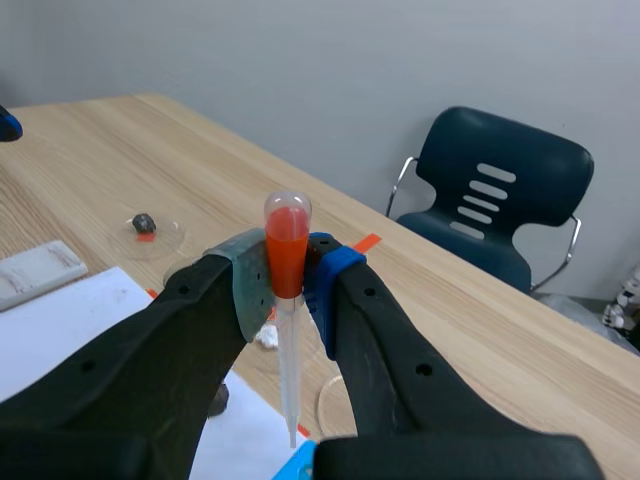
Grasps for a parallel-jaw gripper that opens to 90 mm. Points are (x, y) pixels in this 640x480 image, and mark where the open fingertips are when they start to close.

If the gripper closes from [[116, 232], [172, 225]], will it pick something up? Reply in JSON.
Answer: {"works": true}

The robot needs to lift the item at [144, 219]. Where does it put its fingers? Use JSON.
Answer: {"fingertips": [[125, 226], [164, 230]]}

